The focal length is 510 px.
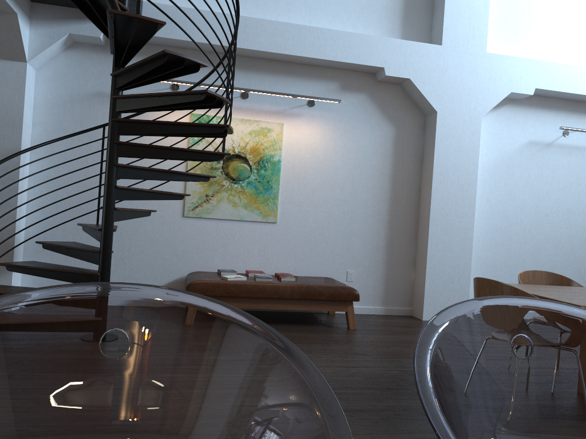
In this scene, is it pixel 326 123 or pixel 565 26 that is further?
pixel 565 26

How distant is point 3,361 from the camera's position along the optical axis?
0.62 meters

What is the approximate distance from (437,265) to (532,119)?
2.44 meters

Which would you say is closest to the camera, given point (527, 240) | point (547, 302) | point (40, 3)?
point (547, 302)

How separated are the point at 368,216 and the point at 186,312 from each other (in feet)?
18.8

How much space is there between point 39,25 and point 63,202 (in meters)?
1.85

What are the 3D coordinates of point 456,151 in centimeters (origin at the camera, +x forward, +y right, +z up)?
(622, 201, 83)

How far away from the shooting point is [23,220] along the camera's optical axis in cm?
548

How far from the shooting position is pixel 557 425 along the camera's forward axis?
0.80 meters

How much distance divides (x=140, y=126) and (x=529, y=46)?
529 centimetres

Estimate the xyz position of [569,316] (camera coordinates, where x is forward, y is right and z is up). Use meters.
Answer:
(0.85, 0.46, -0.16)

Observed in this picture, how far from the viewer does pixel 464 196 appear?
6.25m

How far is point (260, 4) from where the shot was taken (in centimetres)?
601

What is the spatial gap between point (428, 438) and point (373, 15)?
5.16 m

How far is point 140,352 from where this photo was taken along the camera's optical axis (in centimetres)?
68

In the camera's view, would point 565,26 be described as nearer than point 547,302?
No

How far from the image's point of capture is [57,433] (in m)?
0.63

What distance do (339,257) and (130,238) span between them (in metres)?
2.48

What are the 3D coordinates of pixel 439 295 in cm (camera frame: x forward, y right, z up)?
(621, 179, -93)

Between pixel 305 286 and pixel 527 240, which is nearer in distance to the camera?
pixel 305 286

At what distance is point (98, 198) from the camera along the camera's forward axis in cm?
517

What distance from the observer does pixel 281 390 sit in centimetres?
61

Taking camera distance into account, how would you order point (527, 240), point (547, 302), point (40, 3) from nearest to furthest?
point (547, 302)
point (40, 3)
point (527, 240)
